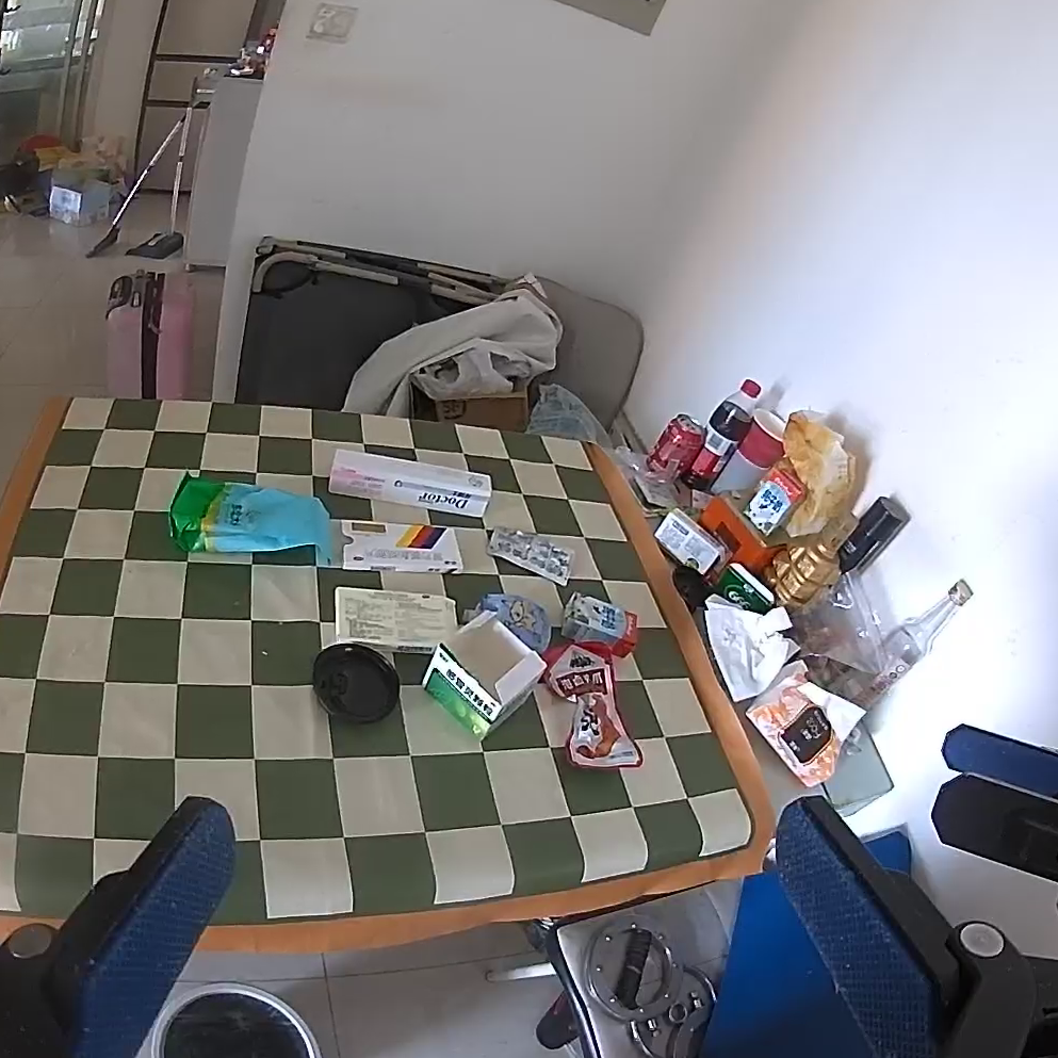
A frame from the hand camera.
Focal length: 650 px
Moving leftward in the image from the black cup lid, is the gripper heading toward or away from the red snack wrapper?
away from
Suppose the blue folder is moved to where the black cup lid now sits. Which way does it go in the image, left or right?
left
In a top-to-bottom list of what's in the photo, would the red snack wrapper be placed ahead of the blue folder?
yes
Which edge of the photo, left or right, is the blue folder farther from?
left
